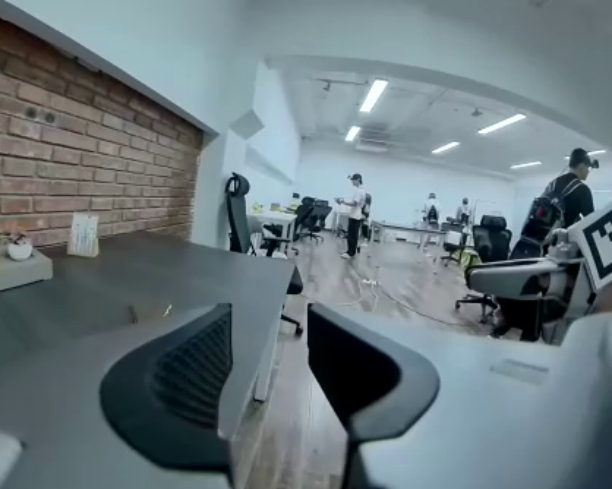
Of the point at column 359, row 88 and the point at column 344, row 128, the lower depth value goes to the point at column 359, row 88.
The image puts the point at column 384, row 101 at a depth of 3.37 meters.
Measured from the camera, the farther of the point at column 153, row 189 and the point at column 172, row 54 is the point at column 153, row 189.
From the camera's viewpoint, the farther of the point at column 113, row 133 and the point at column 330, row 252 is the point at column 330, row 252.
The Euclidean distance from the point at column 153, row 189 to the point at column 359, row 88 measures 3.40 meters.
